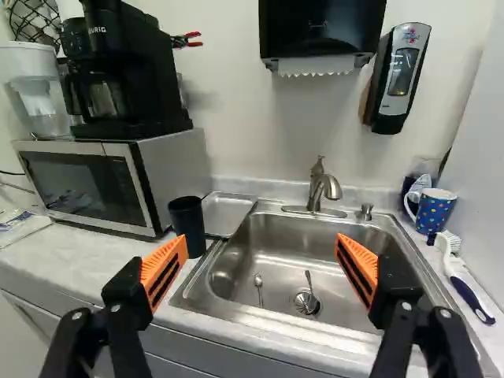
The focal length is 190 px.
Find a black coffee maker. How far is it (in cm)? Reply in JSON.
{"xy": [120, 83], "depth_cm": 56.9}
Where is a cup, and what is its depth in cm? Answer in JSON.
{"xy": [436, 204], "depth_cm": 56.0}
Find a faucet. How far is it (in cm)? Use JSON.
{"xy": [317, 187], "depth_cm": 66.3}
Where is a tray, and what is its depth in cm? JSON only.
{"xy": [224, 209], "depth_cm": 80.3}
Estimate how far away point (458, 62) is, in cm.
54.6
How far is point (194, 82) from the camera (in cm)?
77.2
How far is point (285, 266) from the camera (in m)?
0.764
